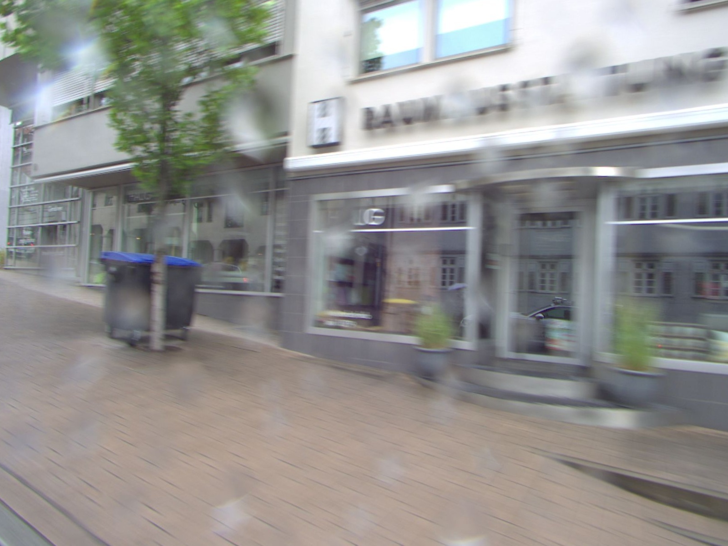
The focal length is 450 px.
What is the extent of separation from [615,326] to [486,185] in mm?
2250

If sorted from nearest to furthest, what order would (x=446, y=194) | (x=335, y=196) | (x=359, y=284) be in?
(x=446, y=194), (x=335, y=196), (x=359, y=284)

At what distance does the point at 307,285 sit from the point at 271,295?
2.47 m

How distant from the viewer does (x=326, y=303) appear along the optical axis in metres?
7.80

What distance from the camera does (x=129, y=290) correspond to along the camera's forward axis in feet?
21.6

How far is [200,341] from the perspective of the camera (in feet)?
24.5

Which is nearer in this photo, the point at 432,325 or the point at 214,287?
the point at 432,325

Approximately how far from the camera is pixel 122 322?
6.71m

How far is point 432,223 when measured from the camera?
7.37 m

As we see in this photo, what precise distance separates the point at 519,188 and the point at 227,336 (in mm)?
5654

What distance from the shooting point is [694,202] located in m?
7.85

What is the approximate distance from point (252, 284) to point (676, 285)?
345 inches

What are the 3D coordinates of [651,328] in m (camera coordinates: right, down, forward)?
(3.06, 0.57, 4.72)

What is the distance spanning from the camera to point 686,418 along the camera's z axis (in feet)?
15.5

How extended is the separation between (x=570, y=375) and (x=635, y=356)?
3.08 ft

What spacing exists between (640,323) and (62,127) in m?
13.2

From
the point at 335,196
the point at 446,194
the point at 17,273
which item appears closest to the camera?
the point at 446,194

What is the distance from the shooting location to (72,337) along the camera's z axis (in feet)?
22.9

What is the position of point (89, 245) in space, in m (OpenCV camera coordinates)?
(-7.98, -0.78, 13.23)

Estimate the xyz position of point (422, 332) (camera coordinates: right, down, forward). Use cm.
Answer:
(77, 76, 590)

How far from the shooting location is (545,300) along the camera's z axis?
9.22 metres

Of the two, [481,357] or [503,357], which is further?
[503,357]

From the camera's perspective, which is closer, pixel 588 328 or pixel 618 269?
pixel 618 269
